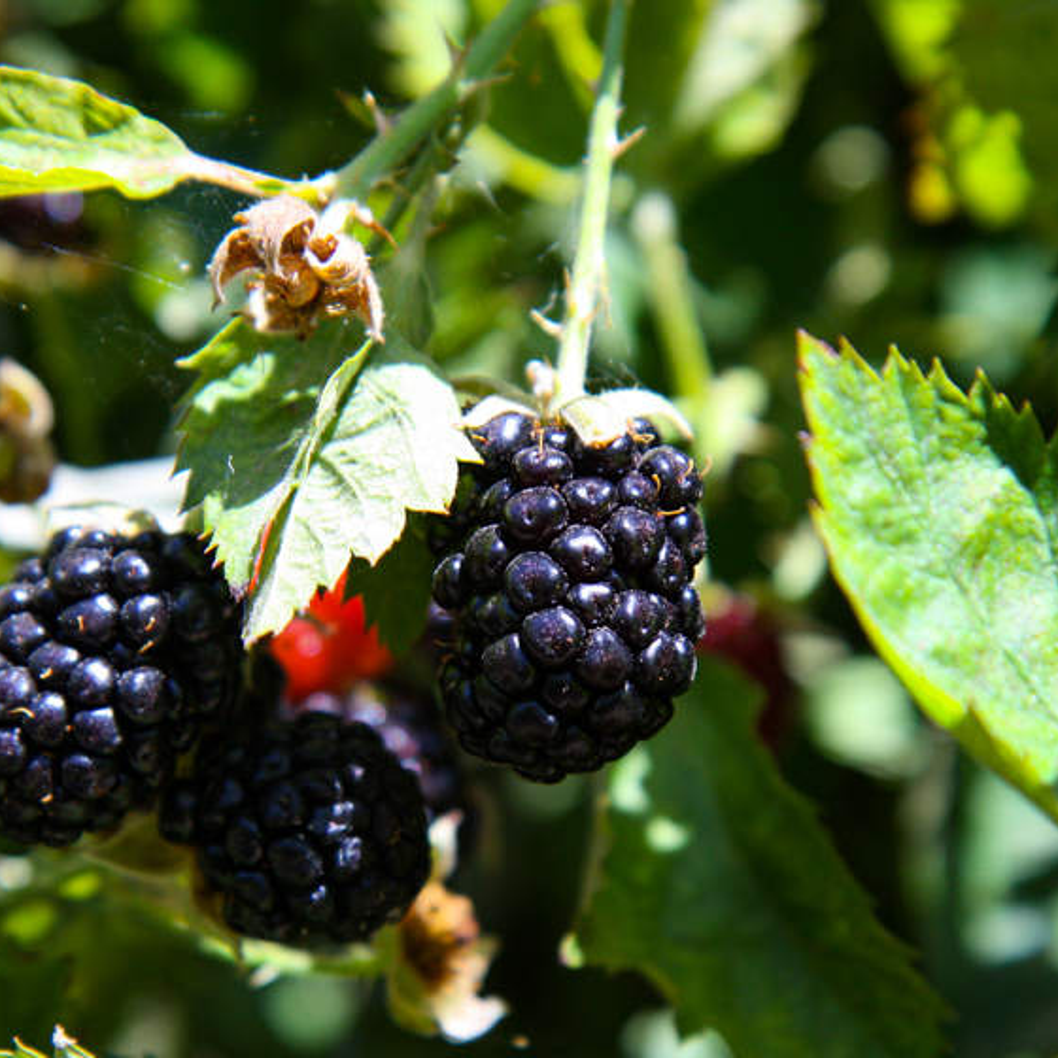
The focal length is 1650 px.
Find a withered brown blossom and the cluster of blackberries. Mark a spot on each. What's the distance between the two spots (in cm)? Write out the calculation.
Withered brown blossom: at (299, 267), depth ≈ 11.4 cm
Cluster of blackberries: at (335, 764), depth ≈ 12.1 cm
Gap in the image plane ≈ 3.5 cm
Depth gap = 12.1 − 11.4 = 0.7 cm
Straight-line distance = √(gap in the image plane² + depth gap²) = √(3.5² + 0.7²) = 3.6 cm
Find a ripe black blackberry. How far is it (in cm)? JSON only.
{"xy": [569, 594], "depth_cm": 10.7}
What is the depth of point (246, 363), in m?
0.122
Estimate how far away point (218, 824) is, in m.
0.120
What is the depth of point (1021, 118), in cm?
16.9
